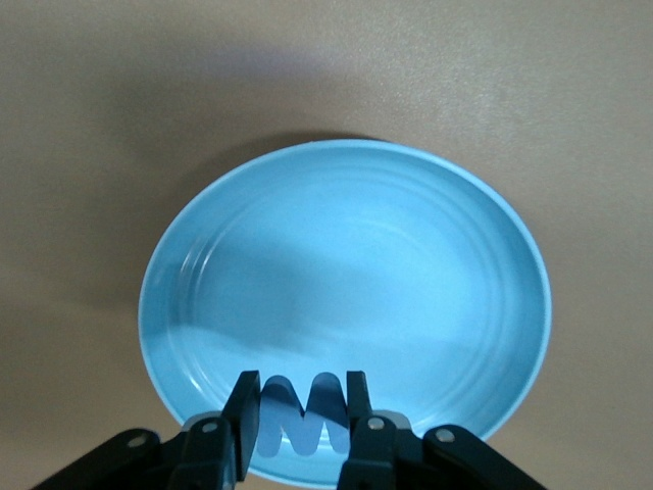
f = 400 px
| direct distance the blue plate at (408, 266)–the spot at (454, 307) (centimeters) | 3.4 |
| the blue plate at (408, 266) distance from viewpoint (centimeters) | 19.2 |
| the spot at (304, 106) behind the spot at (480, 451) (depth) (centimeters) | 6.8 |
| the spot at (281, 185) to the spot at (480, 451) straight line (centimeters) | 12.2 |
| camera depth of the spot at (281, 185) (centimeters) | 17.1 |
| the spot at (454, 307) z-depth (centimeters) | 20.0 |
